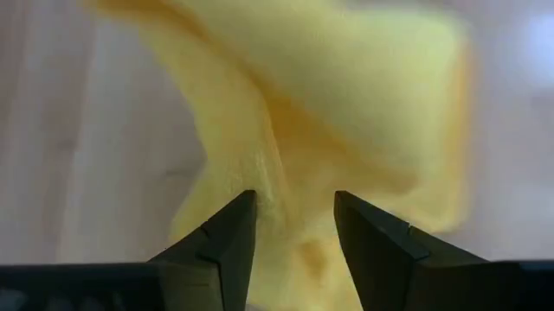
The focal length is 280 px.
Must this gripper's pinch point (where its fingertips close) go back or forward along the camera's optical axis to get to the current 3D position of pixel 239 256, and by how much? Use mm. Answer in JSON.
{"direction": "back", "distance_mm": 36}

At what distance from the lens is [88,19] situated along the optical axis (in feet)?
0.62

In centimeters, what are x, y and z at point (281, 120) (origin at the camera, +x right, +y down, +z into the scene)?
(0.3, -1.9, 15.3)

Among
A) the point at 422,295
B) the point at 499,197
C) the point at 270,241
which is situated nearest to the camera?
the point at 422,295

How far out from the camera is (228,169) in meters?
0.16

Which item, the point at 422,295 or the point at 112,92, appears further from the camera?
the point at 112,92

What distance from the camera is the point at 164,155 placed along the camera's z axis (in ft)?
0.56

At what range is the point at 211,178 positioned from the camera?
16.3 centimetres

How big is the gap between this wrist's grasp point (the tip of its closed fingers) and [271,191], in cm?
3.8

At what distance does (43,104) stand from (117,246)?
0.10m

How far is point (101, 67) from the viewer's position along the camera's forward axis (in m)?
0.18

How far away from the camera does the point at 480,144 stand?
0.17m

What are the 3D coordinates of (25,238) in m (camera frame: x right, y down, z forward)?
(-0.146, 0.049, 0.162)

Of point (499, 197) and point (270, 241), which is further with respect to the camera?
point (499, 197)

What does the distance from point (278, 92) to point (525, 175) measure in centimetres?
15.9

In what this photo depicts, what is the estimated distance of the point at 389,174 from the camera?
0.15 meters

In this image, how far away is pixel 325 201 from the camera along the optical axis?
0.15m

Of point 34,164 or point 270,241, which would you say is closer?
point 270,241

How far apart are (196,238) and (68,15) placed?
20.9 cm

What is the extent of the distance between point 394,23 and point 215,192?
139mm

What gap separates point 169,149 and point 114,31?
9.2cm

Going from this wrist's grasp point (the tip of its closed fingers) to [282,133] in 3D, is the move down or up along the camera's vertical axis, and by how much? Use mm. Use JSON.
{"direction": "up", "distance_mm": 30}

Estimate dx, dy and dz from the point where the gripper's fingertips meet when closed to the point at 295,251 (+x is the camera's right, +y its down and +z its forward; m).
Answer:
(0.000, 0.032, 0.039)

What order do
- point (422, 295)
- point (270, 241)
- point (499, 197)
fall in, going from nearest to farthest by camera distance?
point (422, 295), point (270, 241), point (499, 197)

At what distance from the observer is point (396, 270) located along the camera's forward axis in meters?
0.07

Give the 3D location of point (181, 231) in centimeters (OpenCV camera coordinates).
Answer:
(-5.5, 4.4, 16.2)

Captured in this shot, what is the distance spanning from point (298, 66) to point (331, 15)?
0.03 meters
